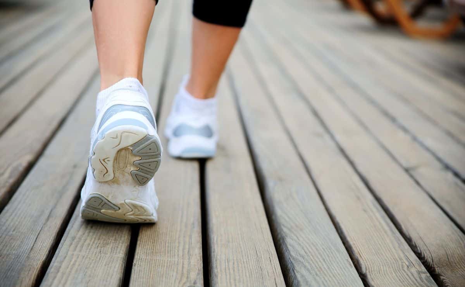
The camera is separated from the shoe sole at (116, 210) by 867 millimeters.
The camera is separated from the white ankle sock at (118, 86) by 833 millimeters.
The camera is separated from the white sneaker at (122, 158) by 817 millimeters.
